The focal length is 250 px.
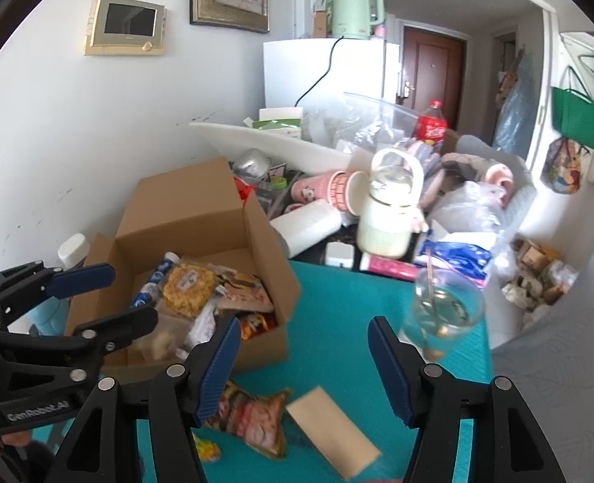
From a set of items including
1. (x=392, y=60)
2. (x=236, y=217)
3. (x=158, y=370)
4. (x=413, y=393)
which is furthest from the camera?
(x=392, y=60)

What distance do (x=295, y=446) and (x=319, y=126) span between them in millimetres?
695

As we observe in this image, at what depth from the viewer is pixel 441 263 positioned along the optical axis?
0.38m

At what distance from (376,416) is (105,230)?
630 mm

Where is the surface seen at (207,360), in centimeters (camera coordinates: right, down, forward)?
(-3.2, 4.2, 8.0)

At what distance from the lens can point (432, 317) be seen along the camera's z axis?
22.4 cm

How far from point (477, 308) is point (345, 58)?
874 mm

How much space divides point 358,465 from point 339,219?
40.7 centimetres

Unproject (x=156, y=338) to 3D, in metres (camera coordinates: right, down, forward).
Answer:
(-0.186, 0.125, 0.281)

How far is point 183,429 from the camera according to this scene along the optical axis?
0.158 feet

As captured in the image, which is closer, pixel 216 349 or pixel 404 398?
pixel 404 398

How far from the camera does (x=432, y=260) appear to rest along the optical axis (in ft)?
1.28

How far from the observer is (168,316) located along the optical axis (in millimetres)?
292

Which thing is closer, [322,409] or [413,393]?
[413,393]

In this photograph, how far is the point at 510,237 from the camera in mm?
370

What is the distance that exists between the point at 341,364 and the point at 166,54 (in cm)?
79.8

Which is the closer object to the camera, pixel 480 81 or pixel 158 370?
pixel 158 370

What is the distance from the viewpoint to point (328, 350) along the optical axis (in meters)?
0.30

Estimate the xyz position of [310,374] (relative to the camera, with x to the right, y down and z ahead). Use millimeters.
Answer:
(15, 159, 277)

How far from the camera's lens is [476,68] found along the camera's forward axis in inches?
77.83

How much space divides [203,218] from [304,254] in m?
0.19

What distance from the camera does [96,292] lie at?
0.26 meters

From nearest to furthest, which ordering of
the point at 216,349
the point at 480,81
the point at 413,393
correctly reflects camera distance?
1. the point at 413,393
2. the point at 216,349
3. the point at 480,81
